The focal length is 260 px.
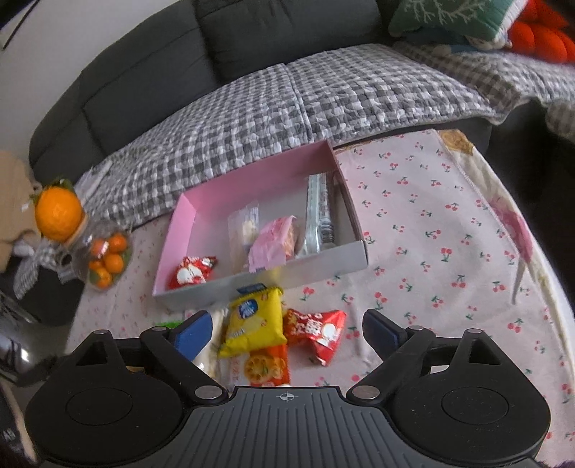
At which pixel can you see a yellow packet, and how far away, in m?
(253, 320), 0.235 m

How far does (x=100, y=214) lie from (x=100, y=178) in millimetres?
298

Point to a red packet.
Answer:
[317,329]

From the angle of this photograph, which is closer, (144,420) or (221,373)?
(144,420)

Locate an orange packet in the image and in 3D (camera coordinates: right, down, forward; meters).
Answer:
[265,365], at (-0.019, 0.096, 0.207)

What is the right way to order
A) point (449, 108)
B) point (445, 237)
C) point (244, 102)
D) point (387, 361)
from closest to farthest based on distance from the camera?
point (387, 361)
point (445, 237)
point (449, 108)
point (244, 102)

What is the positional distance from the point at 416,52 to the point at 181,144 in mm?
652

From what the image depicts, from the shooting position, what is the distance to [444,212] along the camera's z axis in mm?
267

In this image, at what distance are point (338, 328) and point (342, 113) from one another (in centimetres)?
32.1

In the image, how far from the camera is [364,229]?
29.7 cm

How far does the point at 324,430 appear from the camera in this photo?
0.045 m

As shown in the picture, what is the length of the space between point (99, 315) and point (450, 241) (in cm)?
55.9

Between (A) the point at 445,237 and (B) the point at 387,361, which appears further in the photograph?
(A) the point at 445,237

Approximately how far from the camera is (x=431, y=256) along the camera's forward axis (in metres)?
0.246

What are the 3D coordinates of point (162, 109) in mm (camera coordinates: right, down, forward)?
(-434, -479, 766)

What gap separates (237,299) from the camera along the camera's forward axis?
0.929ft

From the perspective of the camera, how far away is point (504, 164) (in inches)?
14.93

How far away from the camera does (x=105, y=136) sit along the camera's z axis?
809mm

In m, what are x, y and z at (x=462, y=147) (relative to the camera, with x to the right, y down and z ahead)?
(0.256, -0.149, 0.313)

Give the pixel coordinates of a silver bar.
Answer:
(317, 211)

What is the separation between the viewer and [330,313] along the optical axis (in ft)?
0.760

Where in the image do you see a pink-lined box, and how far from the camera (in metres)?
[180, 224], 0.388 metres
